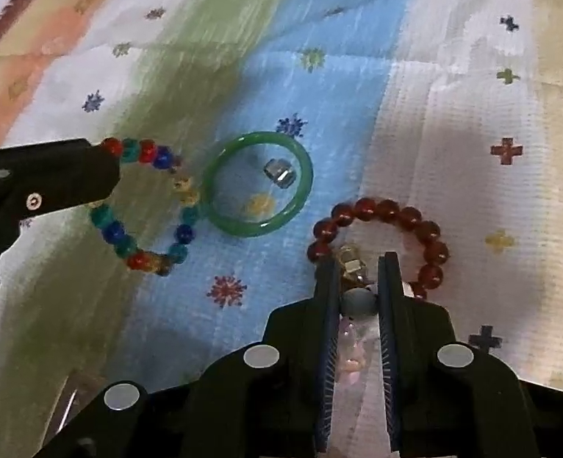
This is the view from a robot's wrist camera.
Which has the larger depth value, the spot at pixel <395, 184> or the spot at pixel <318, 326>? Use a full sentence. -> Of the spot at pixel <395, 184> and the spot at pixel <318, 326>, the camera is farther from the spot at pixel <395, 184>.
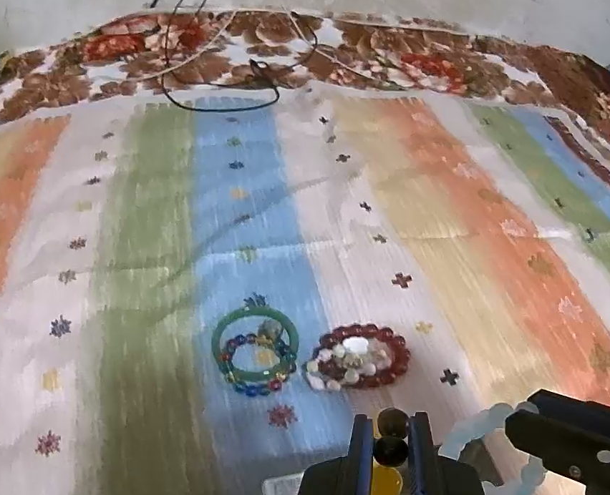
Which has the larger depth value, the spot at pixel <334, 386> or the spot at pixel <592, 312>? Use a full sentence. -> Of the spot at pixel <334, 386> and the spot at pixel <592, 312>, the camera is farther from the spot at pixel <592, 312>.
